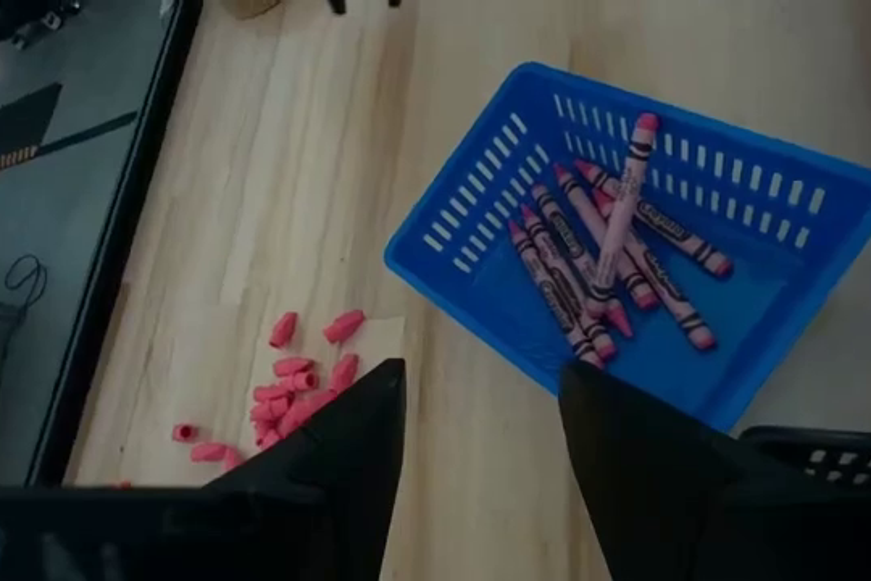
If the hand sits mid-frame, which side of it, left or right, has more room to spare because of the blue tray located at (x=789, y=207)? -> Left
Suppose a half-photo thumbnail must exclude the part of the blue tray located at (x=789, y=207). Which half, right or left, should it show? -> Left
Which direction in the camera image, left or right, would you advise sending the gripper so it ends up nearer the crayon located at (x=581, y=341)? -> Right
